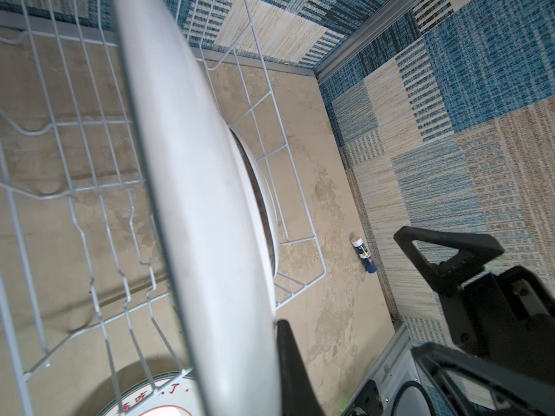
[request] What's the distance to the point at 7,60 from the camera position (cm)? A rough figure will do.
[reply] 26 cm.
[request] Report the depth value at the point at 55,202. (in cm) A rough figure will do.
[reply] 27 cm.
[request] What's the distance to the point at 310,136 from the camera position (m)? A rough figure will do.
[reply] 0.59 m.
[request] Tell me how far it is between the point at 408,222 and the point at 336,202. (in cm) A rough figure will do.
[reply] 20 cm.
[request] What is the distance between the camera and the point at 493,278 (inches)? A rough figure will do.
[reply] 8 in.
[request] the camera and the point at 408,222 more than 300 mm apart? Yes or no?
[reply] Yes.
